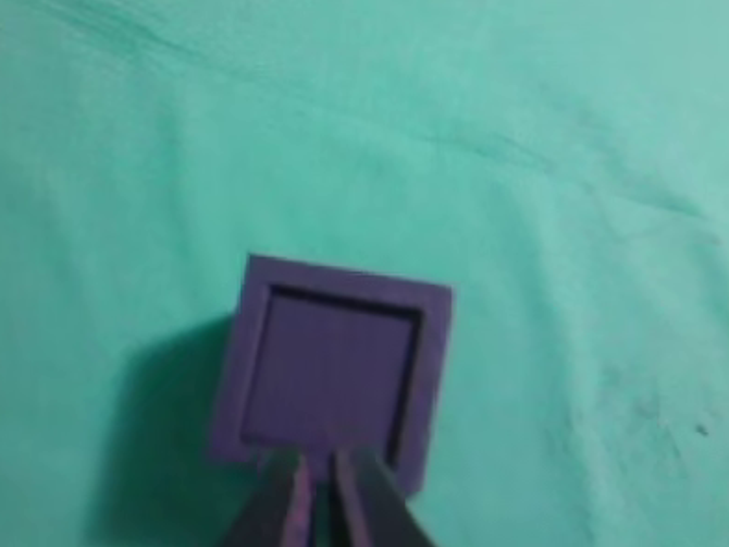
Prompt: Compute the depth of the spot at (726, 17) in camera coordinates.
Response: The camera is 43.0 centimeters from the spot at (726, 17).

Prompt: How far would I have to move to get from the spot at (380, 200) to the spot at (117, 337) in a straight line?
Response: Roughly 14.2 centimeters in a straight line.

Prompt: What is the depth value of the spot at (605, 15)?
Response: That's 43.7 centimeters.

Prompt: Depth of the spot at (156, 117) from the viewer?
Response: Estimated at 45.3 centimeters.

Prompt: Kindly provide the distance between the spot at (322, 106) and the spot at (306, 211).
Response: Best guess: 5.4 centimeters.

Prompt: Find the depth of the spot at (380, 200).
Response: 43.2 centimeters from the camera.

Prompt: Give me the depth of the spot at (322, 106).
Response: 44.4 centimeters.

